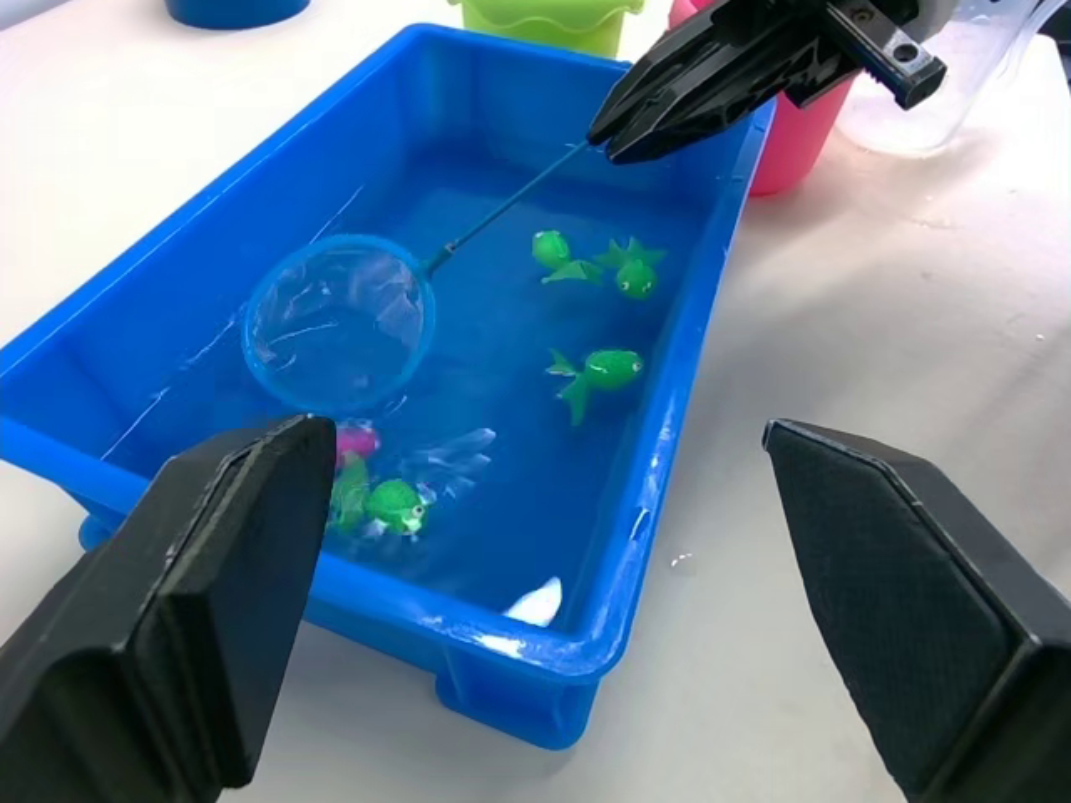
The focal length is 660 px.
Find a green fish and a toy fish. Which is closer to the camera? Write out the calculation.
Green fish: pixel (611, 368), depth ≈ 25.1 cm
Toy fish: pixel (633, 263), depth ≈ 30.7 cm
Compare the depths: 25.1 < 30.7
Answer: green fish
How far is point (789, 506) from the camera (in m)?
0.09
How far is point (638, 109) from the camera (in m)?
0.21
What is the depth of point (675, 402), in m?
0.19
